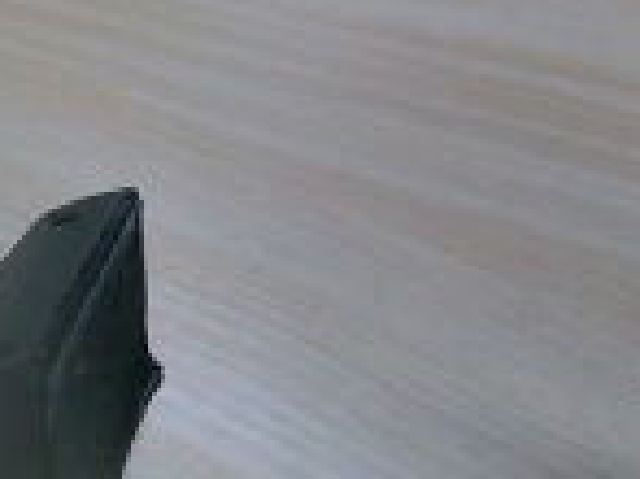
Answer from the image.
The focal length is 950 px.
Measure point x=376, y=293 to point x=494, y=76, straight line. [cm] 4.9 centimetres.
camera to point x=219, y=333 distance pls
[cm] 14.7 centimetres.
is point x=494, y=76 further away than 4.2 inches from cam Yes.
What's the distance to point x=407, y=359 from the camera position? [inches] 5.6 inches.
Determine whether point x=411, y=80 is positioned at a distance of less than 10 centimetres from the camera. No.
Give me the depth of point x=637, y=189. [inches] 6.0 inches.
